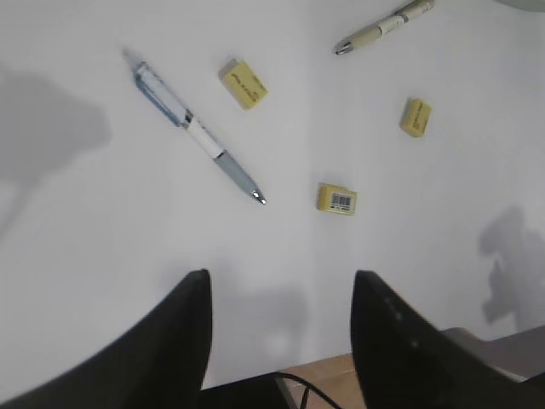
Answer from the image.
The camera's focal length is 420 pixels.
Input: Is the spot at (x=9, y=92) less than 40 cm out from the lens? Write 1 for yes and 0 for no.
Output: 1
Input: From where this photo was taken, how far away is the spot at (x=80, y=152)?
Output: 27.2 cm.
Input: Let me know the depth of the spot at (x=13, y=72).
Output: 25.6 cm.
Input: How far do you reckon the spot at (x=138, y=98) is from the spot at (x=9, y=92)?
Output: 7.5 cm.
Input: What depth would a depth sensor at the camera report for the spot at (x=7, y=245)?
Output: 25.3 cm.
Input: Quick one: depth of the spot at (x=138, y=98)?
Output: 29.0 cm.
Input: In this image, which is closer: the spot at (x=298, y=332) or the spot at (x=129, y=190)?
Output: The spot at (x=129, y=190).
